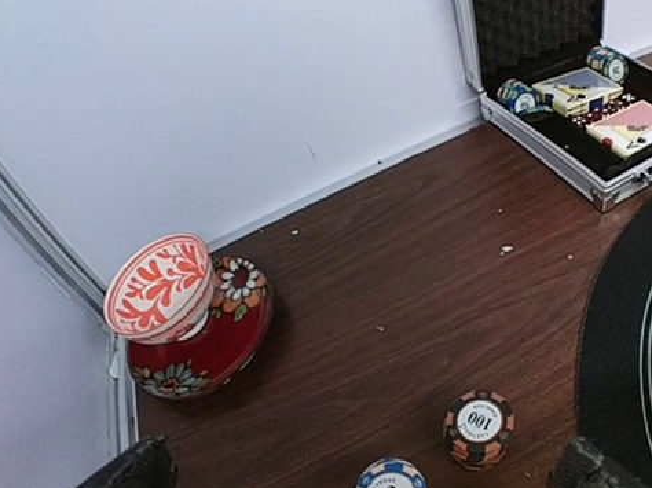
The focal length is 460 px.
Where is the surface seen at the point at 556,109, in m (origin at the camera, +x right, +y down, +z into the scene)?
(0.249, -0.146, 0.445)

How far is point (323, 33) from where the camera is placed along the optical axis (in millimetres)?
424

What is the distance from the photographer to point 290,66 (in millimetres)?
437

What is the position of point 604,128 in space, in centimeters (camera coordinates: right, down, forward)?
(27.9, -11.6, 39.8)

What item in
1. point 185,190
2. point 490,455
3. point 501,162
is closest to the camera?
point 490,455

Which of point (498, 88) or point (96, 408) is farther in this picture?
point (498, 88)

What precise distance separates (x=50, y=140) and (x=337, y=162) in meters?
0.315

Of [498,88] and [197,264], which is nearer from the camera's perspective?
[197,264]

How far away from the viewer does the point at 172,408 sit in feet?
1.224

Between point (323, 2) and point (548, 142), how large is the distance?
255 mm

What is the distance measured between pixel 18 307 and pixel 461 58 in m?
0.537

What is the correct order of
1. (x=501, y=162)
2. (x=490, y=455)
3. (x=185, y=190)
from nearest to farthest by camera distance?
(x=490, y=455) < (x=501, y=162) < (x=185, y=190)

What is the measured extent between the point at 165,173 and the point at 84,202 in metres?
0.099

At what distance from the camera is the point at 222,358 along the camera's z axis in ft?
1.270

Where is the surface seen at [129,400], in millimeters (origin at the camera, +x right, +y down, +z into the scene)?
(-194, 154, 413)

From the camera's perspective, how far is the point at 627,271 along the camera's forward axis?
1.026 ft

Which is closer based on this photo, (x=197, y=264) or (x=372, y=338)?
(x=372, y=338)

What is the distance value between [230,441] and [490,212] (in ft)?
0.990

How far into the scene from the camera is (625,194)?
35.5 cm

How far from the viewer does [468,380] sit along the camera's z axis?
30.8 centimetres

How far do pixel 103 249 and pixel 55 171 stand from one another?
112 mm

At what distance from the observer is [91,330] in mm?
501

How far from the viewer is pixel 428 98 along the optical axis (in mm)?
500
